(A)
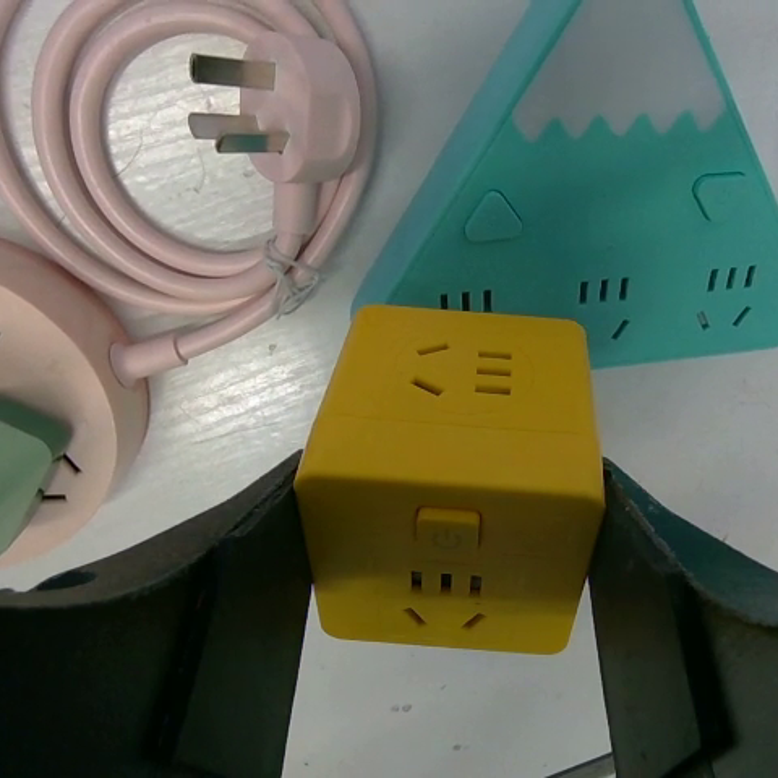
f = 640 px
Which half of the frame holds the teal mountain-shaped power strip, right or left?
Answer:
right
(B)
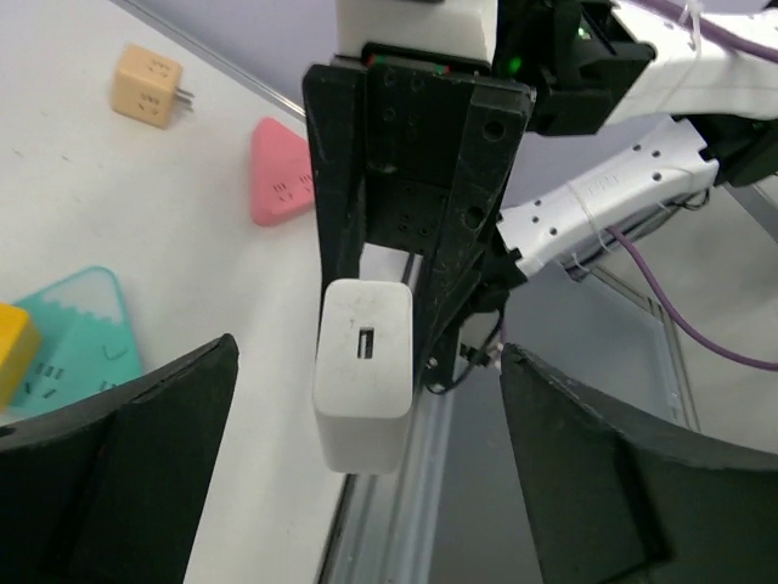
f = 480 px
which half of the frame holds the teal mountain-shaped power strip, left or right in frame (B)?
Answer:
left
